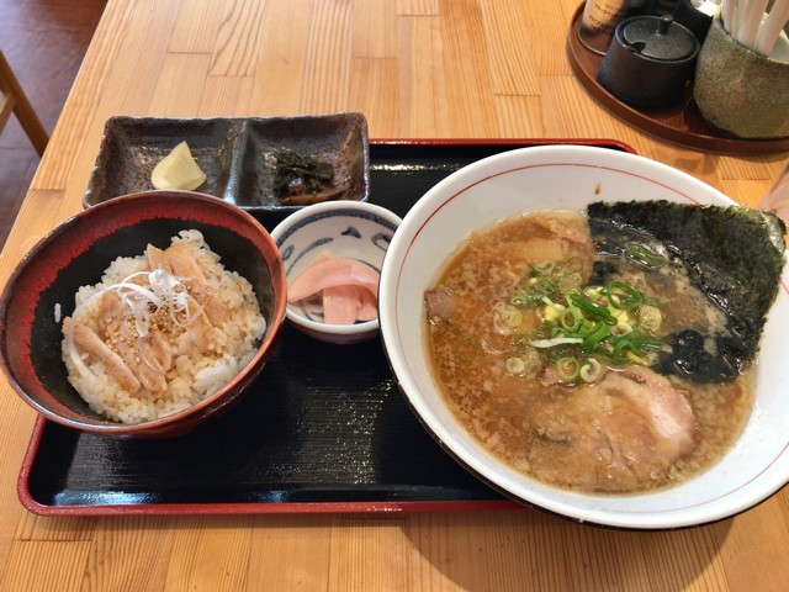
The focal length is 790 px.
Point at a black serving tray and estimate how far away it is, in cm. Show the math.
Location: (285, 421)
Edges: (48, 514), (630, 149)
Span in pixels = √((630 - 48)² + (514 - 149)²) = 687 px
True span ≈ 46.0 cm
Depth = focal length · true span / span in pixels = 790 · 46.0 / 687 = 52.9 cm
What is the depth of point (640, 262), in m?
0.58
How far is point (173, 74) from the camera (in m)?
0.78
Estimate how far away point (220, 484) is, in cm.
51.7
